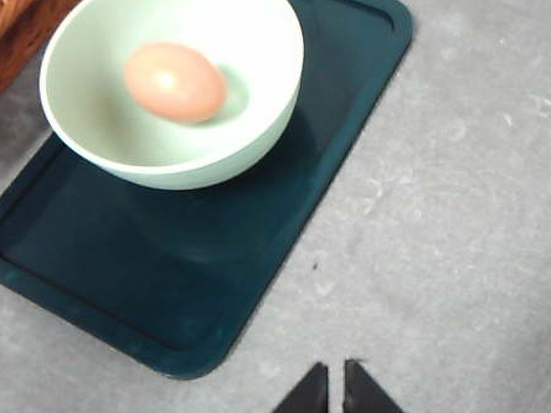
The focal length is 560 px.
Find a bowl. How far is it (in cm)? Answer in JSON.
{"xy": [209, 5], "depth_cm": 32.3}
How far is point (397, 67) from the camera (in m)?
0.353
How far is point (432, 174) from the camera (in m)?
0.323
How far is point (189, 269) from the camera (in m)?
0.305
